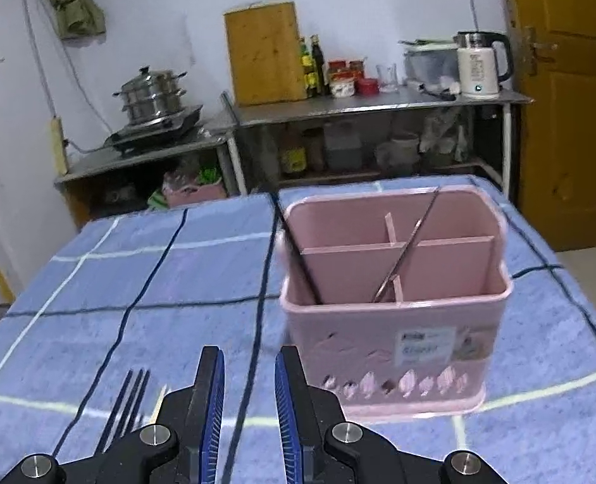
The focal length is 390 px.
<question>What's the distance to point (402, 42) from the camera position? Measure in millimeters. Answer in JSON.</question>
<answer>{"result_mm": 1375}</answer>
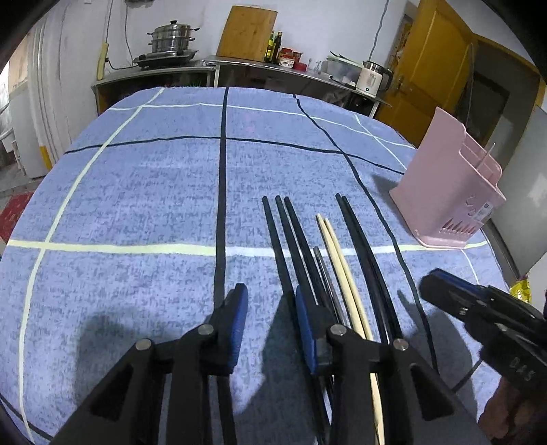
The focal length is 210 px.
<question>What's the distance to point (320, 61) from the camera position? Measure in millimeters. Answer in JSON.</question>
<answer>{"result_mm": 1121}</answer>
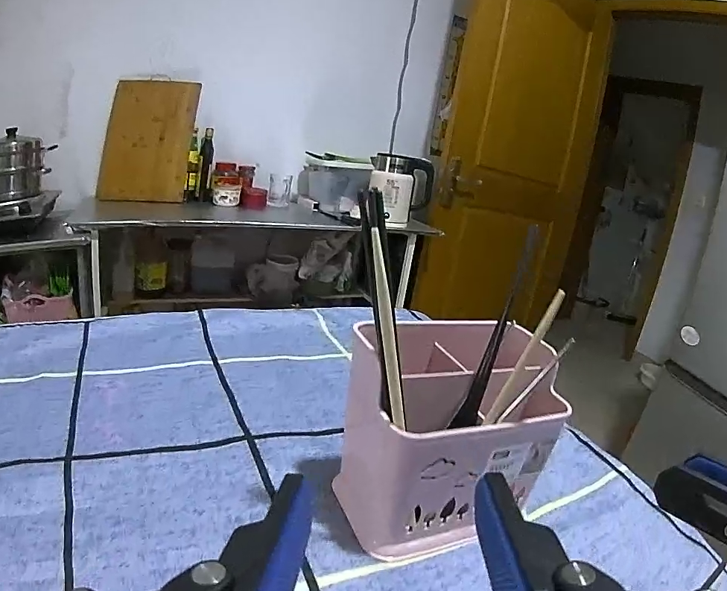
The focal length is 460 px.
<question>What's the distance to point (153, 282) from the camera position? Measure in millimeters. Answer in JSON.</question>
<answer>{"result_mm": 1477}</answer>
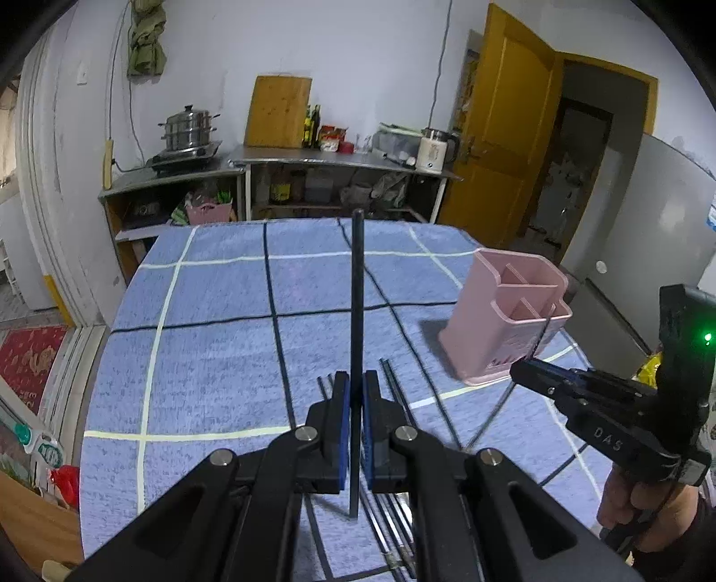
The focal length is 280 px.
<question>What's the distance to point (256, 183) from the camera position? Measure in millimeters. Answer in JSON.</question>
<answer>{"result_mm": 1318}</answer>
